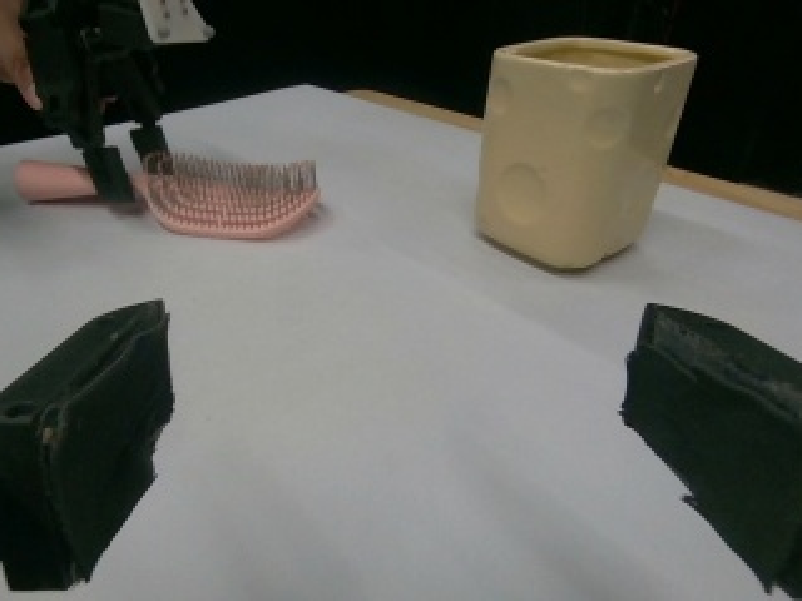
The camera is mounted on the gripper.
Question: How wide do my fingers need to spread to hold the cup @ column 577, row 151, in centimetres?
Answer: That'd be about 9.9 centimetres.

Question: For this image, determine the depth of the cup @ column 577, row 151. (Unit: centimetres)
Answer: About 26.5 centimetres.

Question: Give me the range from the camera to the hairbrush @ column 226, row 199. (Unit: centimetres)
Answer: Looks like 36.7 centimetres.

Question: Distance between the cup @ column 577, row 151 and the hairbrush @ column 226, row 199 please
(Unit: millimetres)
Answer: roughly 218 millimetres

